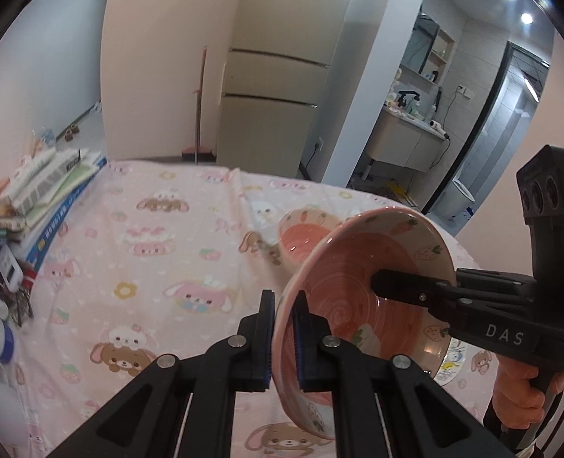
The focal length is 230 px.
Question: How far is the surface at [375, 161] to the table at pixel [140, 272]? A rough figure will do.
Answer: Around 215 cm.

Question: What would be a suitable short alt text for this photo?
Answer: A gripper handles pink tableware above a cartoon-print tablecloth in a home.

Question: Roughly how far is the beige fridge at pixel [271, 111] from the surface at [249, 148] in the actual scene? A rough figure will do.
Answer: Approximately 24 cm.

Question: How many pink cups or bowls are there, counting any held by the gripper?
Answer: Two

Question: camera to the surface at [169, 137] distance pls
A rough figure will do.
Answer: Estimated at 134 cm.

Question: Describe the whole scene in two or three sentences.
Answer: A black gripper reaches over a table covered with a pale cloth printed with cartoon animals, holding some pink tableware. Books and other clutter lie along the left side, and a hand is visible at the right edge. A tall beige cabinet-like appliance and a tiled washroom with a sink are in the background.

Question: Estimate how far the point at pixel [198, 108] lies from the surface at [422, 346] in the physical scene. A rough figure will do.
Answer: About 137 cm, straight-line.

